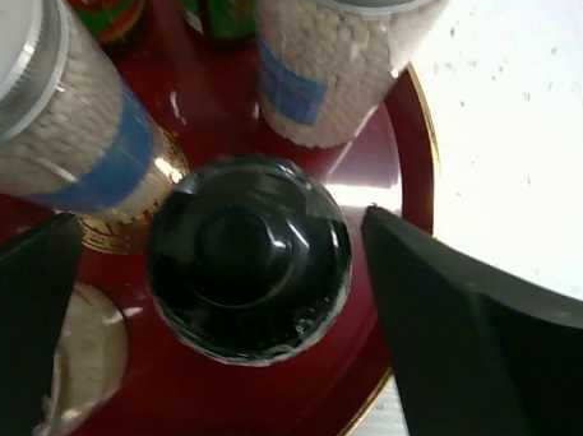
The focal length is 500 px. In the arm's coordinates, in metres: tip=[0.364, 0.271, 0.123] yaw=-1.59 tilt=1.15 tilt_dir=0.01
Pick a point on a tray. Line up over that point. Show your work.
Tray: at (181, 404)
Going straight down, the gripper lands at: (220, 222)
Offset right in the image ≈ -0.029 m
Offset up in the image ≈ -0.068 m
Image right, in the arm's axes = (cos(yaw), sin(yaw)) = (cos(-1.59), sin(-1.59)) = (-0.019, -1.000)
Image up, in the arm's axes = (-sin(yaw), cos(yaw)) = (1.000, -0.019)
Move = offset right × image right + offset up × image up = -0.029 × (-0.019, -1.000) + (-0.068) × (1.000, -0.019) = (-0.067, 0.030) m
Target = tip + move = (0.364, 0.271) + (-0.067, 0.030) = (0.297, 0.301) m
Distance to move = √((-0.067)² + 0.030²) = 0.073 m
Lined up before moving (within 0.02 m)? 0.073 ≥ 0.02, so no
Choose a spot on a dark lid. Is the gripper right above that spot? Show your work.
Dark lid: at (250, 261)
Going straight down, the gripper lands at: (220, 222)
Offset right in the image ≈ 0.010 m
Offset up in the image ≈ -0.014 m
Image right, in the arm's axes = (cos(yaw), sin(yaw)) = (cos(-1.59), sin(-1.59)) = (-0.019, -1.000)
Image up, in the arm's axes = (-sin(yaw), cos(yaw)) = (1.000, -0.019)
Move = offset right × image right + offset up × image up = 0.010 × (-0.019, -1.000) + (-0.014) × (1.000, -0.019) = (-0.014, -0.010) m
Target = tip + move = (0.364, 0.271) + (-0.014, -0.010) = (0.350, 0.261) m
Distance to move = √((-0.014)² + (-0.010)²) = 0.017 m
Lined up (within 0.02 m)? 0.017 < 0.02, so yes
